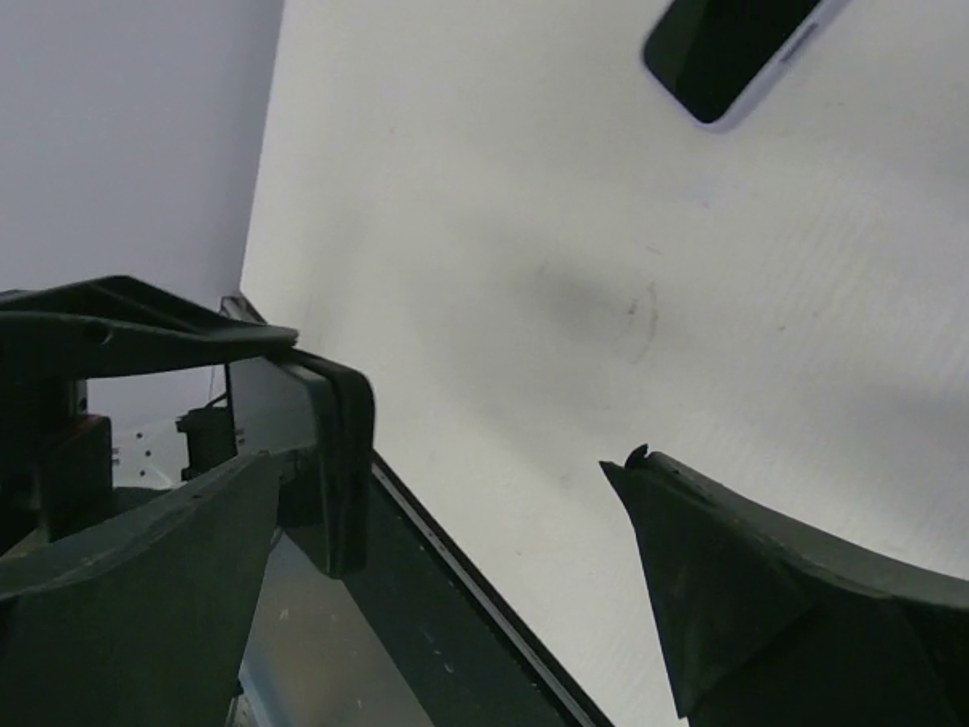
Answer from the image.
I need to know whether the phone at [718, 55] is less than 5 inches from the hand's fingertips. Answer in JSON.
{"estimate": false}

